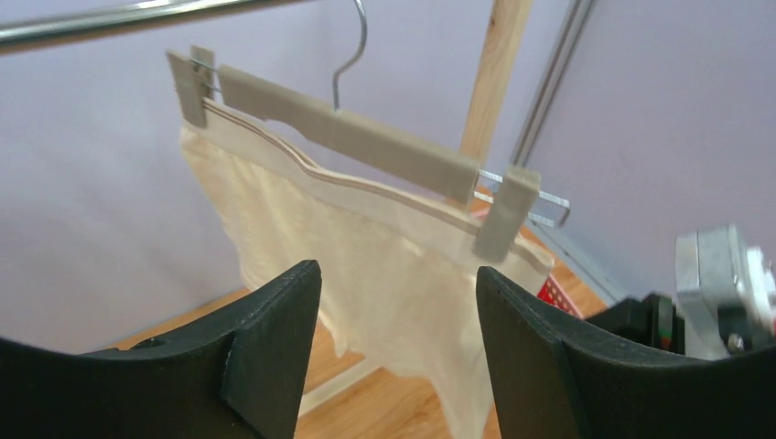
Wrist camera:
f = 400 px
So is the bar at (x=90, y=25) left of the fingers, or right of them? Left
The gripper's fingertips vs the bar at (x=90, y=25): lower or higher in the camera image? Lower
